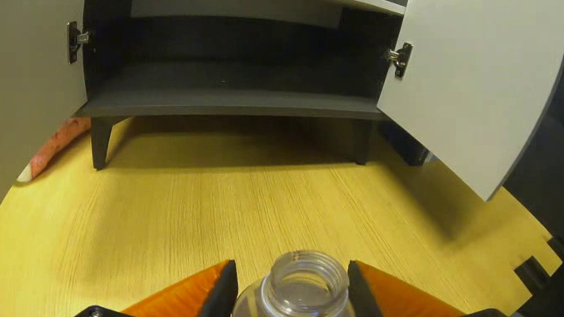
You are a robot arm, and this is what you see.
Q: Say whether pixel (101, 212) is located less than 18 cm from the camera that shot this. (Y/N)
A: N
Q: camera to pixel (445, 183) distance pls
Give it in cm. Round it.
A: It's about 42 cm away.
Q: Pixel (481, 36) — depth (cm)? Round it.
A: 19 cm or so.
Q: Looking at this photo, what's the depth of pixel (269, 133) (cm)? Round it.
A: It's 48 cm away.
Q: what's the real distance pixel (149, 157) to pixel (269, 133)
Give it in cm. Round it.
A: Looks like 22 cm.
Q: Depth ordering question: pixel (138, 51) in front of pixel (213, 109) relative to the camera? (Y/N)
A: N
Q: How far is pixel (149, 157) from where the picture was taken (cm)? Round it.
A: I'd estimate 38 cm.
Q: So how far is pixel (138, 51) from pixel (101, 212) (cm)? Round it.
A: approx 37 cm
